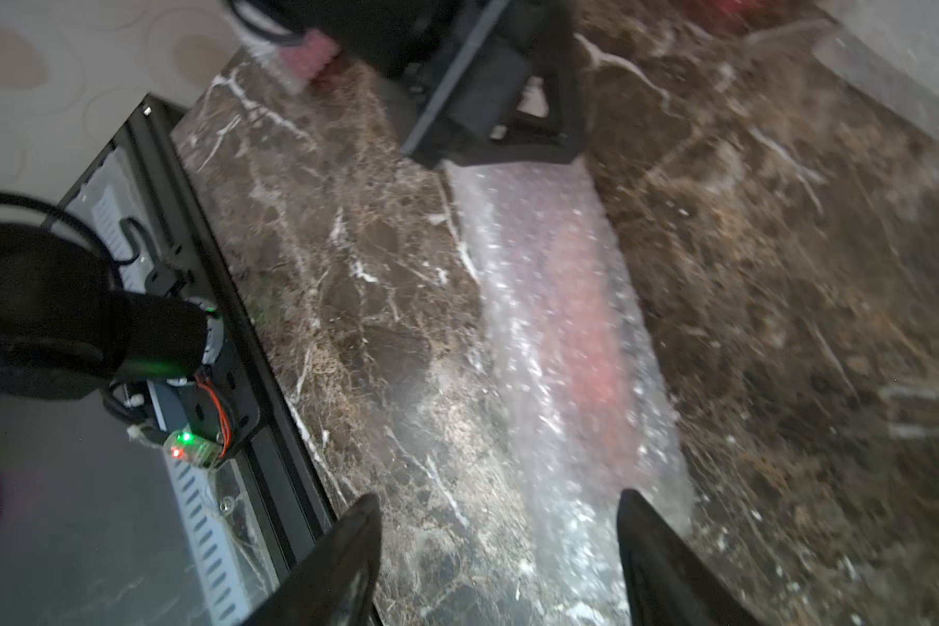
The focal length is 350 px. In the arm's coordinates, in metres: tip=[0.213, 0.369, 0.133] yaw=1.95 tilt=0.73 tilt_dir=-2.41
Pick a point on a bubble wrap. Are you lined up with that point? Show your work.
Bubble wrap: pixel (563, 246)
Where the gripper would land if lowered vertically: (559, 447)
Error right in the picture ~ 0.011 m
Error up in the picture ~ 0.096 m
Picture right, in the arm's axes = (cos(yaw), sin(yaw)) = (cos(1.95), sin(1.95)) = (-0.370, 0.929)
Picture up, in the arm's axes = (-sin(yaw), cos(yaw)) = (-0.929, -0.370)
Move = error right * picture right + error up * picture up = 0.011 * (-0.370, 0.929) + 0.096 * (-0.929, -0.370) = (-0.093, -0.025) m
New position = tip + move = (0.213, 0.369) + (-0.093, -0.025) = (0.120, 0.344) m
Distance to move = sqrt((-0.093)**2 + (-0.025)**2) = 0.096 m
Lined up (within 0.02 m)? 0.096 >= 0.02, so no
